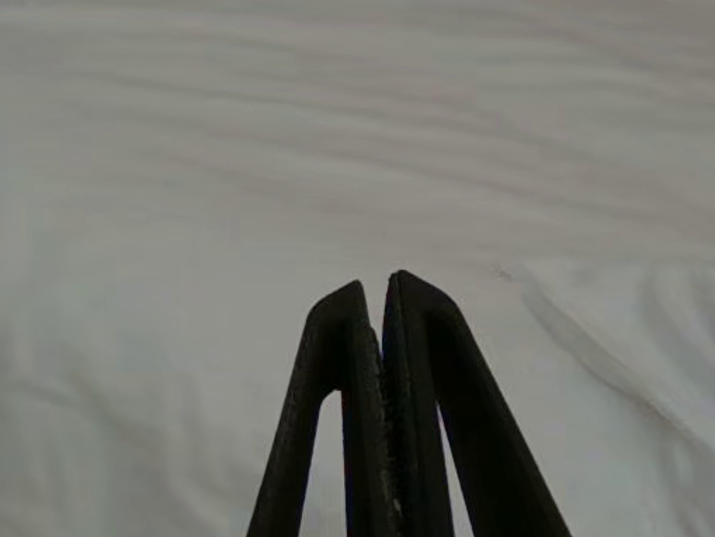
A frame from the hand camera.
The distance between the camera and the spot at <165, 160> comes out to 68.8 cm.
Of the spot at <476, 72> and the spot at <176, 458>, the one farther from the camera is the spot at <476, 72>.
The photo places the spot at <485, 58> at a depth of 96.5 cm.
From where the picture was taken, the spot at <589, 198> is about 79.2 cm away.
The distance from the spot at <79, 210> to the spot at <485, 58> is 49.8 cm.
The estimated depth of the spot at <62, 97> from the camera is 72.2 cm.
